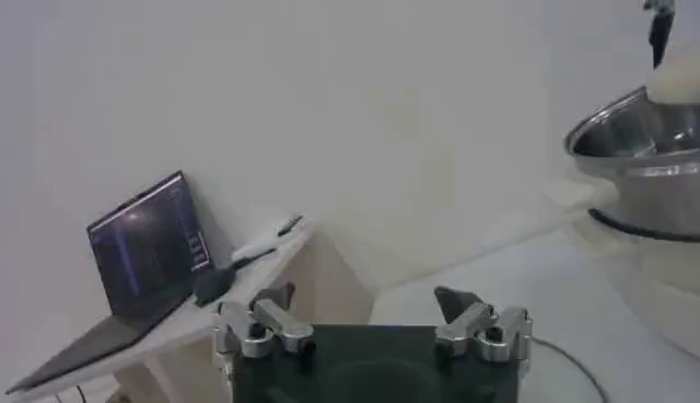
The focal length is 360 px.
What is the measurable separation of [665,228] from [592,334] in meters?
0.204

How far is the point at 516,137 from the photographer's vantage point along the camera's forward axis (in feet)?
2.139

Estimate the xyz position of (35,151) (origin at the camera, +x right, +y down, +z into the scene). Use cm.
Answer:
(-80.4, -12.9, 92.2)

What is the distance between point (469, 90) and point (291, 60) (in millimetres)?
343

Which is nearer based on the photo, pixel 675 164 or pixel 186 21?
pixel 675 164

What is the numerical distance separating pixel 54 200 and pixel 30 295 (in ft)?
1.243

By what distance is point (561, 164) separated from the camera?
649 millimetres

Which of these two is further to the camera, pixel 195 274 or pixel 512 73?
pixel 195 274

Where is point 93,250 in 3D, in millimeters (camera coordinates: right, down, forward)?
(-659, 125, 928)

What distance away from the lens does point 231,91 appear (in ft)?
2.475

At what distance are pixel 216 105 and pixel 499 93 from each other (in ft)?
1.863

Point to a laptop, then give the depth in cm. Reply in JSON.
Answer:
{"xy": [148, 243], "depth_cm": 87.1}

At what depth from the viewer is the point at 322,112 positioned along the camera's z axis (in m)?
0.723

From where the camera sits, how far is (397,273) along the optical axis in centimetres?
79.3

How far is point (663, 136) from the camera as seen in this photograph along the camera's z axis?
41.4 cm

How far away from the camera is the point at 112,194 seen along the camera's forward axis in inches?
35.74

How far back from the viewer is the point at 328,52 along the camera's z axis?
2.244 ft

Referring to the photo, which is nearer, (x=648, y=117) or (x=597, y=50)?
(x=648, y=117)
